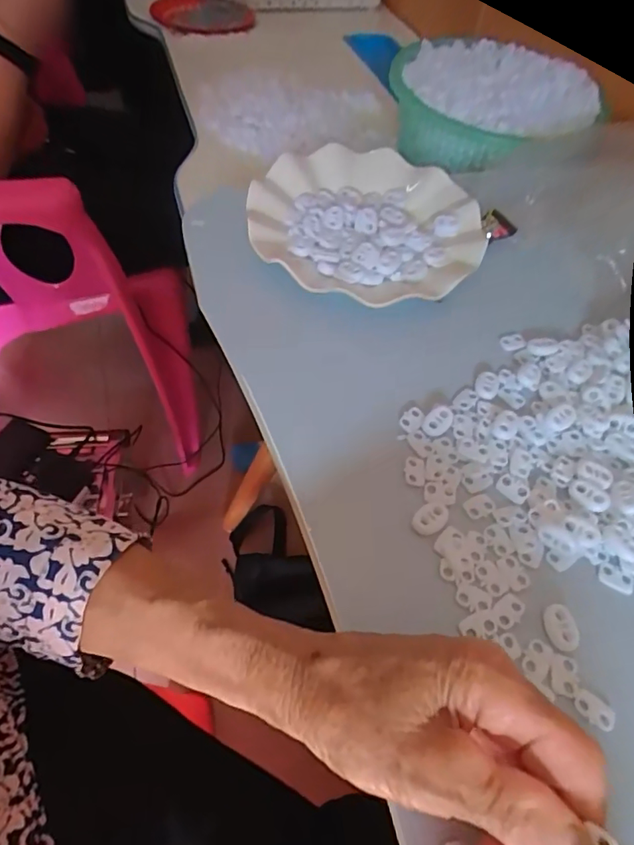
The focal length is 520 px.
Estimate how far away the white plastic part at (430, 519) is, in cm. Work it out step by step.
Edge pixels: (412, 519), (448, 519)
Actual span ≈ 2.0 cm
Span in the image = 448 - 412 = 36 px
Distance from the camera = focal length · actual span / span in the image = 520 · 2.0 / 36 = 28.9 cm
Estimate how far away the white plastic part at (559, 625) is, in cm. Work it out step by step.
Edge pixels: (550, 605), (570, 652)
Actual span ≈ 2.6 cm
Span in the image = √((570 - 550)² + (652 - 605)²) = 51 px
Distance from the camera = focal length · actual span / span in the image = 520 · 2.6 / 51 = 26.5 cm
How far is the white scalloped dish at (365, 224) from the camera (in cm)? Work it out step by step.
Edge pixels: (247, 193), (484, 254)
Actual span ≈ 19.3 cm
Span in the image = √((484 - 247)² + (254 - 193)²) = 245 px
Distance from the camera = focal length · actual span / span in the image = 520 · 19.3 / 245 = 41.0 cm
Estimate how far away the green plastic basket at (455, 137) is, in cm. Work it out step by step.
Edge pixels: (393, 58), (505, 157)
Actual span ≈ 16.2 cm
Span in the image = √((505 - 393)² + (157 - 58)²) = 149 px
Distance from the camera = focal length · actual span / span in the image = 520 · 16.2 / 149 = 56.5 cm
